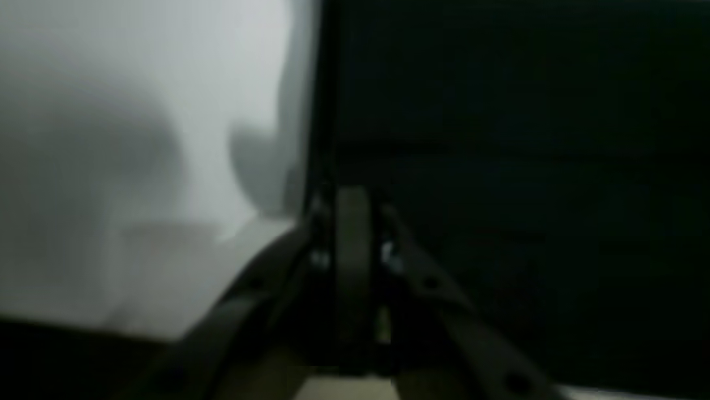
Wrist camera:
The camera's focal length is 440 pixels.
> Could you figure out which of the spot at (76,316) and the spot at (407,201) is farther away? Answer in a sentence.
In terms of distance to the camera, between the spot at (76,316) and the spot at (407,201) the larger belongs to the spot at (76,316).
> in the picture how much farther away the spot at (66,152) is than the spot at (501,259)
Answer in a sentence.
The depth offset of the spot at (66,152) relative to the spot at (501,259) is 1.3 in.
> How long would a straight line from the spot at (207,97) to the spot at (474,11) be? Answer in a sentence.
distance from the spot at (207,97) to the spot at (474,11) is roughly 4.7 in
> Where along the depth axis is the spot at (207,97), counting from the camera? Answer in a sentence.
In camera coordinates, the spot at (207,97) has a depth of 7.8 in.
